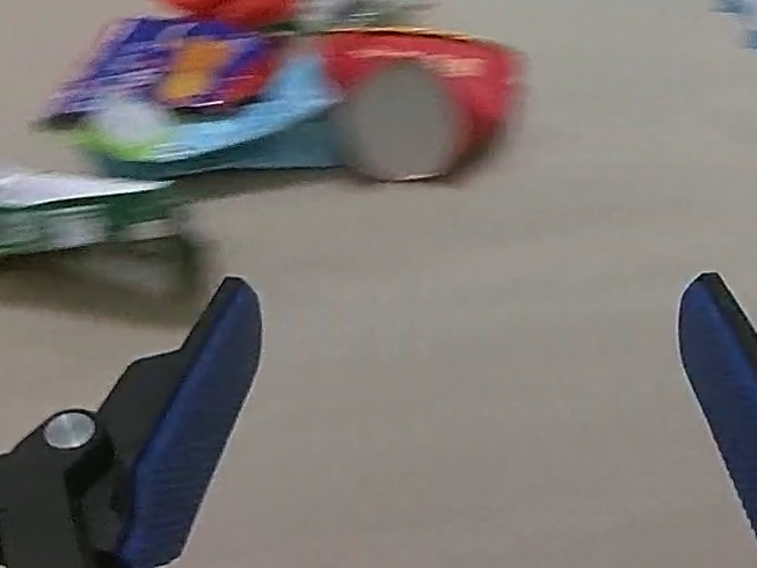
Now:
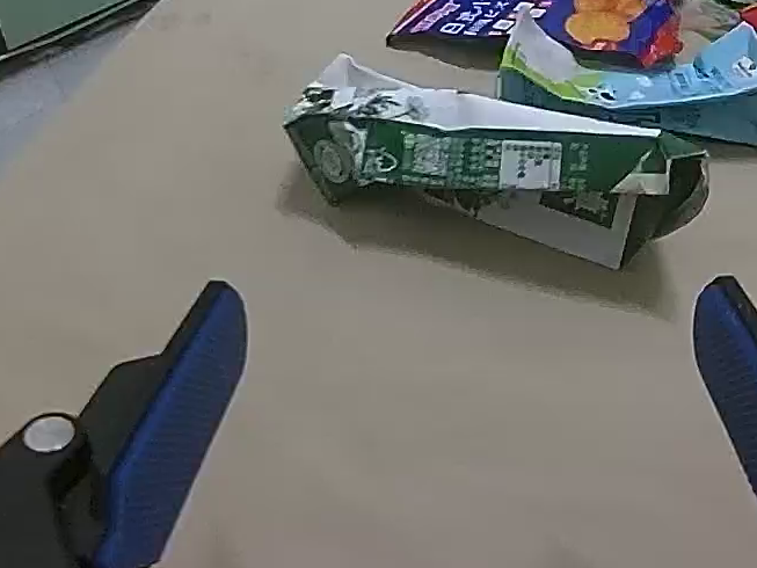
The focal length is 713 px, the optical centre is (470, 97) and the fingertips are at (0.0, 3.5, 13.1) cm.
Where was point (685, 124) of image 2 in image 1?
[249, 160]
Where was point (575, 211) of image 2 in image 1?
[138, 255]
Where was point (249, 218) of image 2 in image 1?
out of view
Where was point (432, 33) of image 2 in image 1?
[66, 113]
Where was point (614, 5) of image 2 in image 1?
[206, 60]
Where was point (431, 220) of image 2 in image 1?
[53, 276]
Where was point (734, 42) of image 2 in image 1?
[302, 75]
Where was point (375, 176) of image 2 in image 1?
out of view
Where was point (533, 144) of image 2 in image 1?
[85, 208]
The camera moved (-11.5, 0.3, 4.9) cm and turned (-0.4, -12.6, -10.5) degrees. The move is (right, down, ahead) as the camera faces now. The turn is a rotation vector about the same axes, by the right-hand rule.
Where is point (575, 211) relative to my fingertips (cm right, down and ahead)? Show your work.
Match in image 1: (138, 255)
Lens distortion: too large to triangulate
Estimated depth ≈ 22.0 cm
Right of the camera = (x - centre x) × depth / focal length = (575 - 470) × 22.0 / 713 = 3.2 cm
Down from the camera = (y - centre y) × depth / focal length = (211 - 97) × 22.0 / 713 = 3.5 cm
Offset = (right, down, depth) - fingertips = (3.2, 3.5, 22.0) - (0.0, 3.5, 13.1) = (3.2, 0.0, 8.9) cm
Between the fingers? no
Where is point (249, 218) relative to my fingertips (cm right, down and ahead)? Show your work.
Match in image 1: out of view, so can't triangulate
Estimated depth ≈ 24.2 cm
Right of the camera ≈ -7.8 cm
Down from the camera ≈ 4.3 cm
Offset = (right, down, depth) - fingertips = (-7.8, 4.3, 24.2) - (0.0, 3.5, 13.1) = (-7.8, 0.8, 11.1) cm
Between the fingers? no
